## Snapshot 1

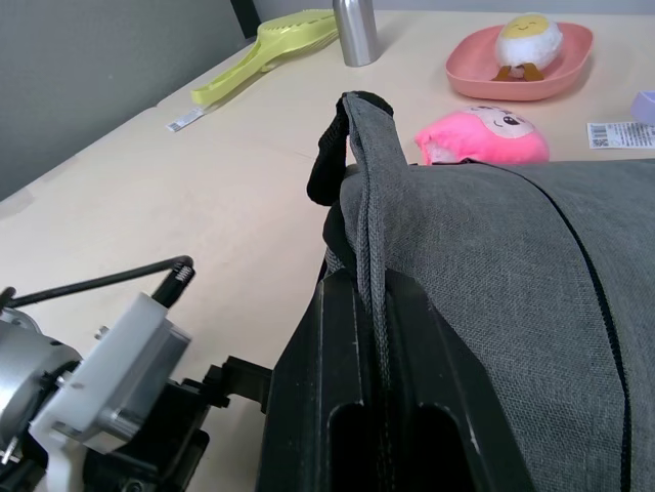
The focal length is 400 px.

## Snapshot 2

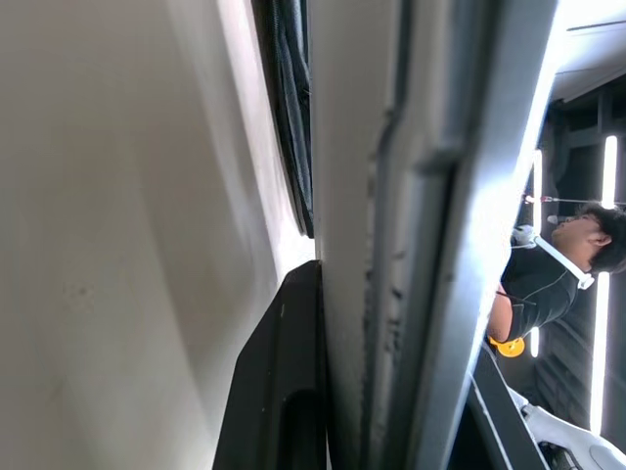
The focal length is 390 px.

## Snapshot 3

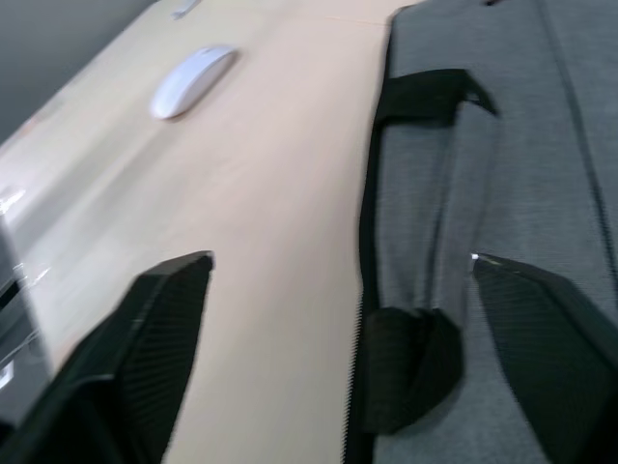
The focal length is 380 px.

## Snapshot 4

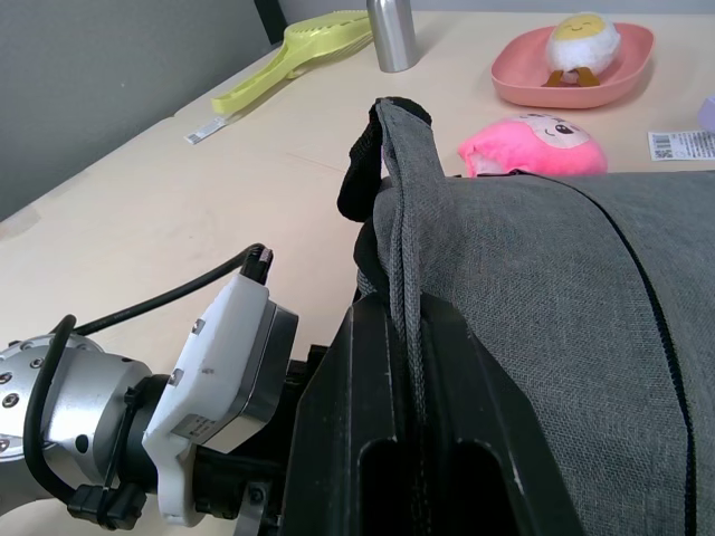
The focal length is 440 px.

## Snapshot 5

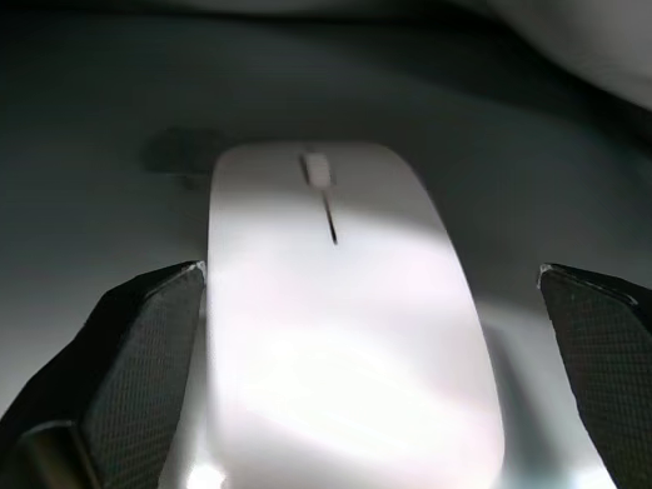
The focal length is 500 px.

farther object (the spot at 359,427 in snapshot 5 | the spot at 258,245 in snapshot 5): the spot at 258,245 in snapshot 5
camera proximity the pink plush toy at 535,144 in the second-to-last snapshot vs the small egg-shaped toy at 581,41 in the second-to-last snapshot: the pink plush toy
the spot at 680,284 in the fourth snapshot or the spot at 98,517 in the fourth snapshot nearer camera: the spot at 680,284 in the fourth snapshot
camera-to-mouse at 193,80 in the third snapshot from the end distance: 41 centimetres
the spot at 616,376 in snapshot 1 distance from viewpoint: 10 centimetres
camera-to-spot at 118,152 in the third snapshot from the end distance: 40 centimetres
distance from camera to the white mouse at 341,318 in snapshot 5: 9 centimetres
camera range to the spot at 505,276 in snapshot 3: 9 centimetres
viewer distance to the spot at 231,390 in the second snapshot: 6 centimetres
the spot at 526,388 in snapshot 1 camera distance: 9 centimetres
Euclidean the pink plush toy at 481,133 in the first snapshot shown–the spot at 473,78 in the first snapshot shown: 16 centimetres
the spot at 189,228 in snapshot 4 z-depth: 44 centimetres
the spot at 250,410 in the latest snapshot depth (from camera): 8 centimetres
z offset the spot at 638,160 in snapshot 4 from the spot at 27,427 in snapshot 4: 18 centimetres
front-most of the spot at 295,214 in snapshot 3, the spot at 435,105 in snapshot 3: the spot at 435,105 in snapshot 3
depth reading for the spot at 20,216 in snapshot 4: 58 centimetres
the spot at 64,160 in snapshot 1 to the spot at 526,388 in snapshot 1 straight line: 78 centimetres
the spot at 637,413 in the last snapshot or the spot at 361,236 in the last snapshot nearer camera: the spot at 637,413 in the last snapshot
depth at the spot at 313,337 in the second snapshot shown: 6 centimetres
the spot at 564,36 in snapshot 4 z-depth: 44 centimetres
